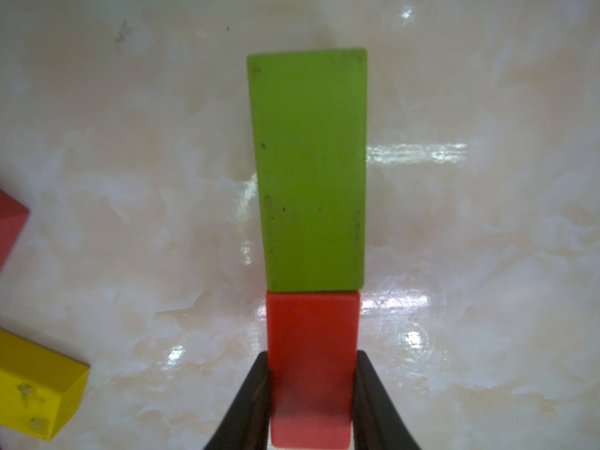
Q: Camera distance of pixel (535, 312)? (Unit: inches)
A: 4.1
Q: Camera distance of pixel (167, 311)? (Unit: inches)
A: 4.6
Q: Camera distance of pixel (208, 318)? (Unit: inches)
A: 4.6
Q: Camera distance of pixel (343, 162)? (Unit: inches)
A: 2.6
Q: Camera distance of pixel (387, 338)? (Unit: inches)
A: 4.4
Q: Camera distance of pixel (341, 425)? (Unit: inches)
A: 3.4
